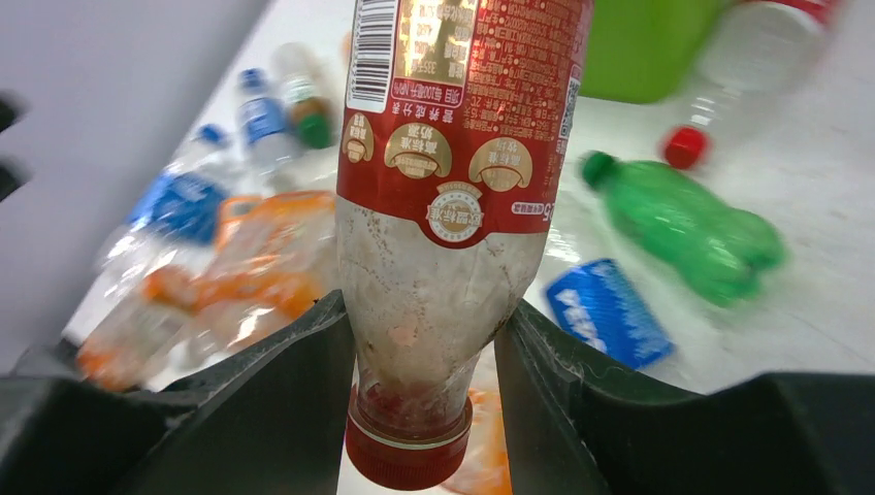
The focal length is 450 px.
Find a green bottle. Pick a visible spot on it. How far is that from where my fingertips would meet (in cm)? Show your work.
Where the fingertips would meet: pixel (425, 301), depth ≈ 14.9 cm
Green bottle: pixel (718, 242), depth ≈ 27.4 cm
Forward = object depth - fingertip depth = 27.4 - 14.9 = 12.5 cm
Right of the fingertips ≈ 17.9 cm
Down from the fingertips ≈ -2.1 cm
Straight-line distance = √(forward² + right² + down²) = √(12.5² + 17.9² + (-2.1)²) = 21.9 cm
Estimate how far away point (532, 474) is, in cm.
9.0
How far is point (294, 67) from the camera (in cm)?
57.8
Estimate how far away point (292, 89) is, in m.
0.55
